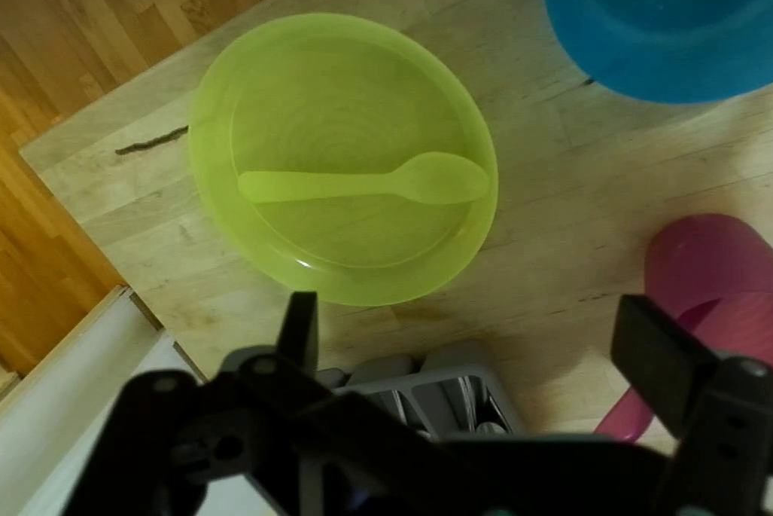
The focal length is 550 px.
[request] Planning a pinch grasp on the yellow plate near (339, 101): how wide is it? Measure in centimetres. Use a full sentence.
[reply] The breadth of the yellow plate near (339, 101) is about 18.3 centimetres.
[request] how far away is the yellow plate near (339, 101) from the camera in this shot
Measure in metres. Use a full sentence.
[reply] In this image, the depth of the yellow plate near (339, 101) is roughly 0.313 metres.
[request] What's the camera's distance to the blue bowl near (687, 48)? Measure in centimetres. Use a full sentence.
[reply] From where the picture was taken, the blue bowl near (687, 48) is about 24.9 centimetres away.
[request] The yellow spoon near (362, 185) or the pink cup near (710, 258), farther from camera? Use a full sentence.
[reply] When the yellow spoon near (362, 185) and the pink cup near (710, 258) are compared by camera distance, the farther is the yellow spoon.
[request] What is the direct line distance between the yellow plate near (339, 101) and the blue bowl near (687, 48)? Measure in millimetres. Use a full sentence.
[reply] The straight-line distance between the yellow plate near (339, 101) and the blue bowl near (687, 48) is 171 millimetres.
